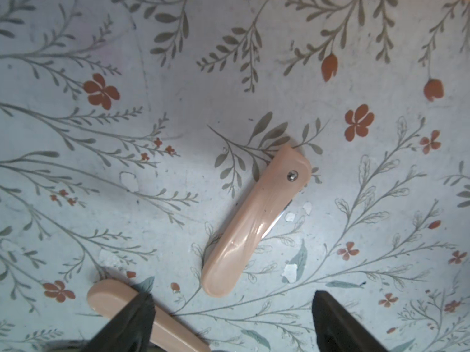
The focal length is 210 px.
Determine the axial distance between the fingertips and the peach knife near (254, 222). The fingertips would draw even with the peach knife near (254, 222) after a forward move of 3.6 cm.
Gripper pointing at the peach knife near (254, 222) with under 3.1 cm of offset from its axis? Reply YES or NO. YES
